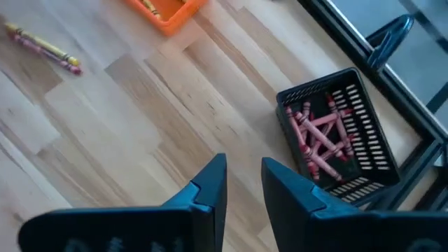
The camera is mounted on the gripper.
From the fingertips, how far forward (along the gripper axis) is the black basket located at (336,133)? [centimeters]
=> About 19.6 cm
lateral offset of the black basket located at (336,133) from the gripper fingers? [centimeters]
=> 14.0 cm right
